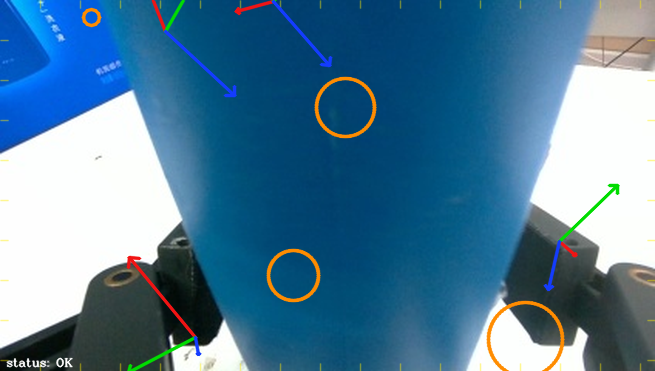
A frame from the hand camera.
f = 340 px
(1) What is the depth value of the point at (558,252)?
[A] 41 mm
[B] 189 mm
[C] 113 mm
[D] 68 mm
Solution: D
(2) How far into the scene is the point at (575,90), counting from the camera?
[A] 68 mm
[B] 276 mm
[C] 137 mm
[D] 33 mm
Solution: B
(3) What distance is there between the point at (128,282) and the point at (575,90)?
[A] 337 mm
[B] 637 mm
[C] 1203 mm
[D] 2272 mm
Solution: A
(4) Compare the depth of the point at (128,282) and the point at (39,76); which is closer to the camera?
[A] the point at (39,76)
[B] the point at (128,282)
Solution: B
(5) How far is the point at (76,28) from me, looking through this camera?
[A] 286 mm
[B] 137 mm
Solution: A
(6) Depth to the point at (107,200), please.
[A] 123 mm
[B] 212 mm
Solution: B
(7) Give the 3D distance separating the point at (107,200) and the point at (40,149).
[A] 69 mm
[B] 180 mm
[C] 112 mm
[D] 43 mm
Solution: C
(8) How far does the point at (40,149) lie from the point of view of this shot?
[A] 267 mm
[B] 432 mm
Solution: A
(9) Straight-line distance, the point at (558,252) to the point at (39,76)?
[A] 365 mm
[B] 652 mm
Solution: A
